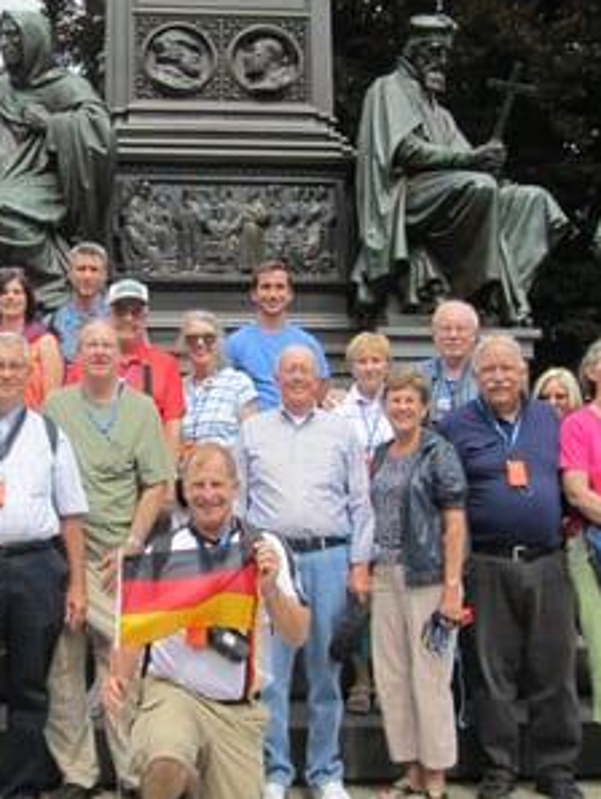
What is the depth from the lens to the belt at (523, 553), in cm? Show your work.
Edge pixels: (471, 551), (564, 555)
True size parallel to the image plane ≈ 36.3 cm
Size in the image = √((564 − 471)² + (555 − 551)²) = 93 px
Focal length ≈ 1390 px
Distance from the camera = focal length × true size ÷ size in the image = 1390 × 36.3 ÷ 93 = 542.5 cm
